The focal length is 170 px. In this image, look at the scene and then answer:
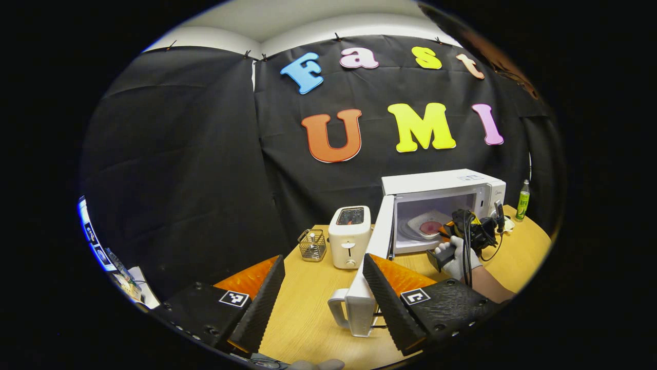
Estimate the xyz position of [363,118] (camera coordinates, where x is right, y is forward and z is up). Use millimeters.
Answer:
(182, 731, 379)

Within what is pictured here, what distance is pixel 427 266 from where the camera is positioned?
353mm

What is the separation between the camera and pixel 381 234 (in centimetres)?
22.4

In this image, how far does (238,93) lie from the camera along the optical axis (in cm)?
66.4

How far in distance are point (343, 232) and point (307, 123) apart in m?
0.634

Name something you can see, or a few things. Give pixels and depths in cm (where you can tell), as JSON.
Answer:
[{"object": "white plate", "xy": [416, 224], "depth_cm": 52.0}, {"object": "white handled jug", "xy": [354, 311]}, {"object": "table", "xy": [303, 313]}, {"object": "small wire basket", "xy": [312, 245]}, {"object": "white microwave", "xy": [441, 187], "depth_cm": 35.7}, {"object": "green bottle", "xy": [523, 200]}]

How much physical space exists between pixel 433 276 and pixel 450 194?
0.255 metres

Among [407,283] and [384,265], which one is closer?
[407,283]

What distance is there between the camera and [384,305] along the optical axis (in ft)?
0.242

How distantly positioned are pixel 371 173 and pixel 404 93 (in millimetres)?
529

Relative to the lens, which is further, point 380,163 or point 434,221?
point 380,163

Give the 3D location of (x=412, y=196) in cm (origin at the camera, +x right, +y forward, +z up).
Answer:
(21.6, 37.0, -2.8)

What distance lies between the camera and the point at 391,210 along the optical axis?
313mm

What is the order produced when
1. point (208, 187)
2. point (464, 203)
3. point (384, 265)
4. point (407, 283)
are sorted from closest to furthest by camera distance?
point (407, 283) → point (384, 265) → point (464, 203) → point (208, 187)

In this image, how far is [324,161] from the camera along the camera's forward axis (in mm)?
793

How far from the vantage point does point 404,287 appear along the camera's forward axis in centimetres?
7.8

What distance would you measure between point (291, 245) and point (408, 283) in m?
0.966

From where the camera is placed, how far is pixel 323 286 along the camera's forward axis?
37.5 cm
